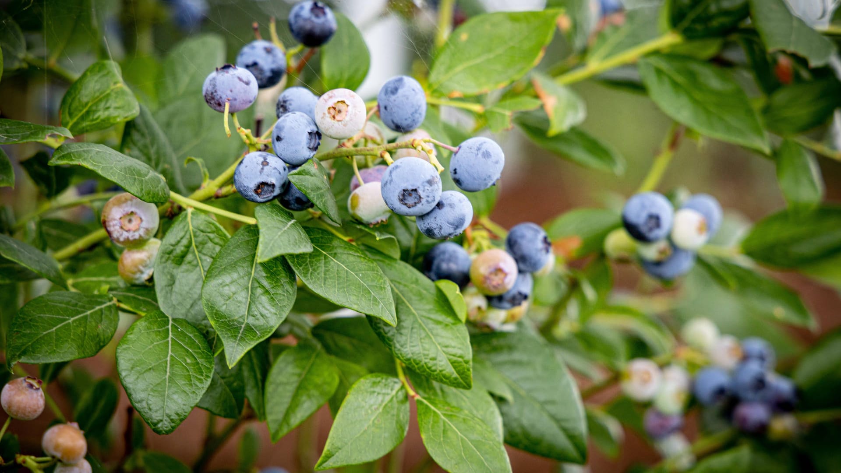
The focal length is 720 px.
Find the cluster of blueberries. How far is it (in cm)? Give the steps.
Position in the image: (495, 274)
Edges: (430, 278), (554, 261)
Span in pixels = √((554 - 430)² + (278 - 261)²) = 125 px
Real span ≈ 4.0 cm
Depth = focal length × real span / span in pixels = 720 × 4.0 / 125 = 23.0 cm
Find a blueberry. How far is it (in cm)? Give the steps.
Position in the image: (411, 187)
Edges: (381, 182), (441, 190)
Span in pixels = √((441 - 381)² + (190 - 182)²) = 61 px
Real span ≈ 1.5 cm
Depth = focal length × real span / span in pixels = 720 × 1.5 / 61 = 17.7 cm
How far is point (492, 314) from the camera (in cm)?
23.9
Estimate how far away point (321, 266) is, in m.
0.186
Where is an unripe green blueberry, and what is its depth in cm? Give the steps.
Position in the image: (129, 220)
Edges: (103, 209), (157, 231)
Span in pixels = √((157 - 103)² + (231 - 209)²) = 58 px
Real span ≈ 1.6 cm
Depth = focal length × real span / span in pixels = 720 × 1.6 / 58 = 19.9 cm
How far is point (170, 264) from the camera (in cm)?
19.2
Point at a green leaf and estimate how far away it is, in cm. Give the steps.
Position in the image: (245, 294)
Edges: (234, 365), (251, 225)
Span in pixels = √((251 - 234)² + (365 - 225)²) = 141 px
Real span ≈ 3.5 cm
Depth = focal length × real span / span in pixels = 720 × 3.5 / 141 = 17.9 cm
